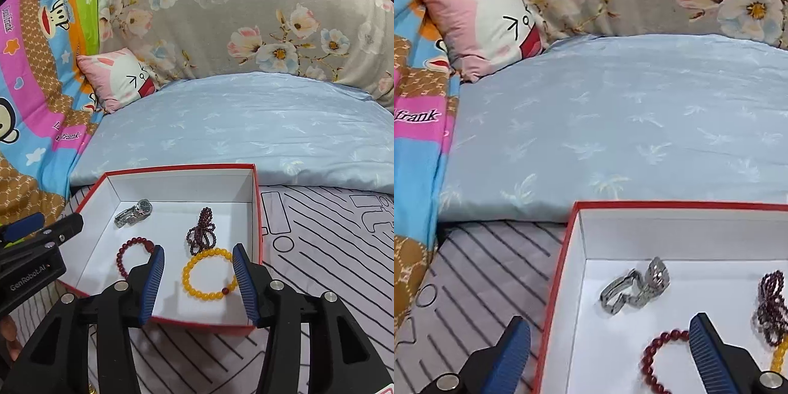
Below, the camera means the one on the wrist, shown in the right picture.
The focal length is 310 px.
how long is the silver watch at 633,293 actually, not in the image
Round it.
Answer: 0.06 m
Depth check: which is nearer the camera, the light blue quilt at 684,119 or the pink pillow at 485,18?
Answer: the light blue quilt
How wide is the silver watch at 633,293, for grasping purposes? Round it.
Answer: 0.03 m
